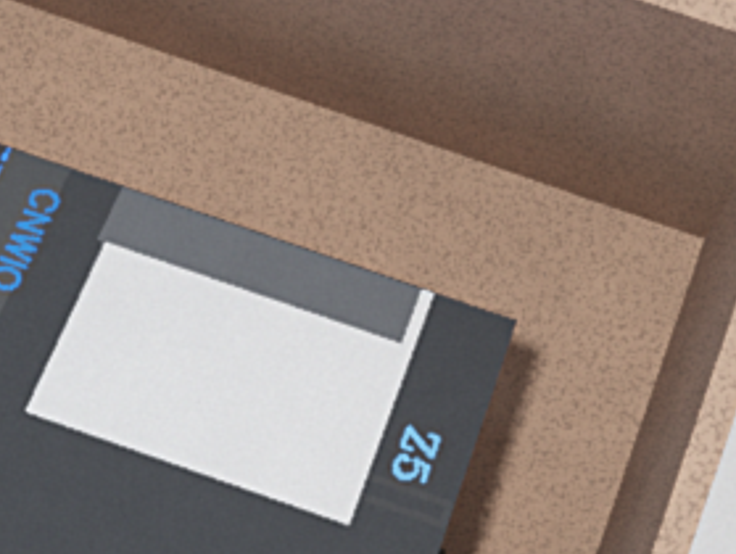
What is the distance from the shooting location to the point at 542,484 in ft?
1.879

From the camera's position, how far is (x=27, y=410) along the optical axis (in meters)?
0.425

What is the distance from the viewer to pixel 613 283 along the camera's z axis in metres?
0.582

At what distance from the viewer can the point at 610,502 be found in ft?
1.869
